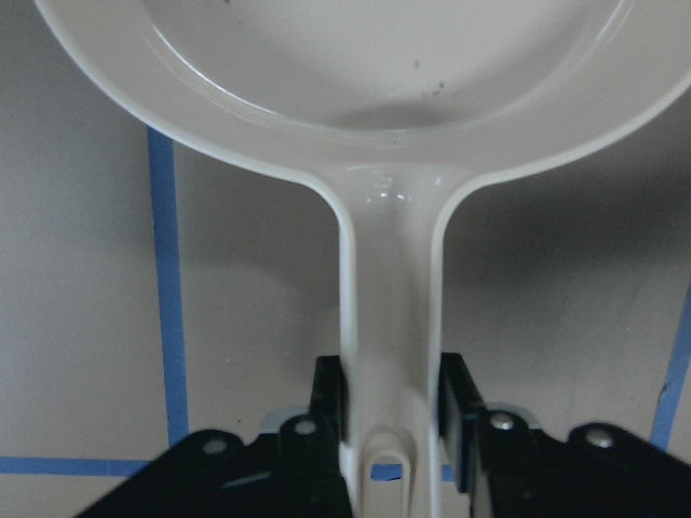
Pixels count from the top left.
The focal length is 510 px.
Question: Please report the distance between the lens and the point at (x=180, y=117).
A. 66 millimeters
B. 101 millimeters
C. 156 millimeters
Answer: C

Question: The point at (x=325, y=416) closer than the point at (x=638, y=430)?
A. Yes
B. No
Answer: A

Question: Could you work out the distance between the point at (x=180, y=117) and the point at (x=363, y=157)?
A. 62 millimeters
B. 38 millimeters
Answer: A

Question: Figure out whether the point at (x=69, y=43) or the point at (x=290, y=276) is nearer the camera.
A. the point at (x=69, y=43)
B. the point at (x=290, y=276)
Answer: A

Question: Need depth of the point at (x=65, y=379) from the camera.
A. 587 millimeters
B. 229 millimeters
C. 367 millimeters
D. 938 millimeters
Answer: B

